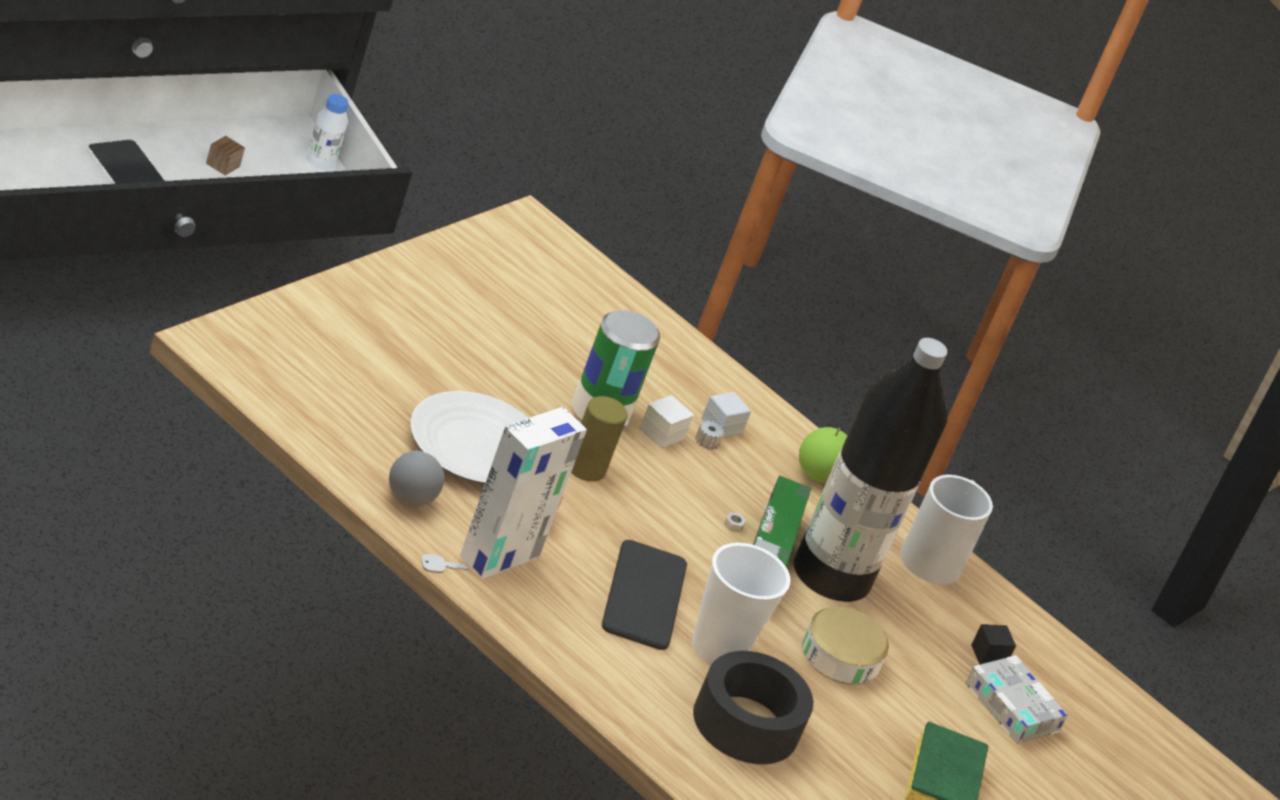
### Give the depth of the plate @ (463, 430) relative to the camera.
3.41 meters

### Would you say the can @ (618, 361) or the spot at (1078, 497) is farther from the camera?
the spot at (1078, 497)

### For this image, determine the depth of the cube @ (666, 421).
3.48 meters

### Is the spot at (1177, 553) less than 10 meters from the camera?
yes

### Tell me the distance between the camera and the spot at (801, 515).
3.40 meters

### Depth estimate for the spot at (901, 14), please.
5.77 meters

